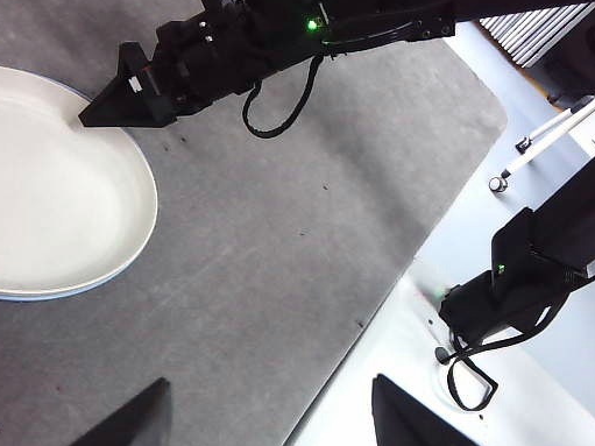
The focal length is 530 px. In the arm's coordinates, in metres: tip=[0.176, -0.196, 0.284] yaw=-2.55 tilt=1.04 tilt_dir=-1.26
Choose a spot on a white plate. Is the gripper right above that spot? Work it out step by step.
White plate: pixel (9, 184)
Where the gripper would land: below the picture
Error right in the picture ≈ -0.106 m
Error up in the picture ≈ 0.234 m
Picture right, in the arm's axes = (cos(yaw), sin(yaw)) = (cos(-2.55), sin(-2.55)) = (-0.830, -0.558)
Picture up, in the arm's axes = (-sin(yaw), cos(yaw)) = (0.558, -0.830)
Move = error right × picture right + error up × picture up = -0.106 × (-0.830, -0.558) + 0.234 × (0.558, -0.830) = (0.219, -0.135) m
New position = tip + move = (0.176, -0.196) + (0.219, -0.135) = (0.395, -0.331) m
Distance to move = √(0.219² + (-0.135)²) = 0.257 m
Lined up (within 0.02 m)? 0.257 ≥ 0.02, so no
